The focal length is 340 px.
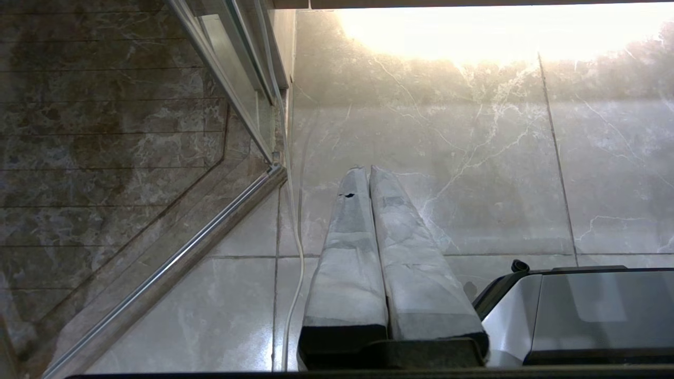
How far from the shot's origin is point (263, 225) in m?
0.666

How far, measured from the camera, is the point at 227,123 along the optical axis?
0.708 metres

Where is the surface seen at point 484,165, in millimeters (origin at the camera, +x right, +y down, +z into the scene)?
(306, -63, 696)

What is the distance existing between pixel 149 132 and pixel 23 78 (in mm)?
319

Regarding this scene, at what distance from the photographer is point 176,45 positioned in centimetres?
75.2

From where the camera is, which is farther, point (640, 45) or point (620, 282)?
point (640, 45)

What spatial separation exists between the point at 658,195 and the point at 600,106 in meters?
0.212

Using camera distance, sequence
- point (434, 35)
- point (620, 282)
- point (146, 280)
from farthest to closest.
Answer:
point (434, 35)
point (146, 280)
point (620, 282)

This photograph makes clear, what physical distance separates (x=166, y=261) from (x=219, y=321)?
0.467 feet

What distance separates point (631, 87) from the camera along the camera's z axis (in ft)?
2.407

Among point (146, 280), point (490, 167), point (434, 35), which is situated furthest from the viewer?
point (434, 35)

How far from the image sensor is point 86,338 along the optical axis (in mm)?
579

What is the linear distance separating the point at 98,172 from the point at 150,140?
0.113m

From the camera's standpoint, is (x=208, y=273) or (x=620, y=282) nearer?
(x=620, y=282)

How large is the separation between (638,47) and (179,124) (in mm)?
1022

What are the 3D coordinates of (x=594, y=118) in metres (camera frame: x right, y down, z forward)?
(0.552, -0.165, 0.717)

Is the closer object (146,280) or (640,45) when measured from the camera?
(146,280)

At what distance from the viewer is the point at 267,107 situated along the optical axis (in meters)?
0.680

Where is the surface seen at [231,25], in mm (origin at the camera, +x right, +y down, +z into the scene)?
(-141, -235, 470)

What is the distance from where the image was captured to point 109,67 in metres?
0.743

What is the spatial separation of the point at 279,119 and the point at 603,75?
0.715 metres

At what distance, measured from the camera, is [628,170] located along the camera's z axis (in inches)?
26.92

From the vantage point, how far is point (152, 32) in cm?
76.1
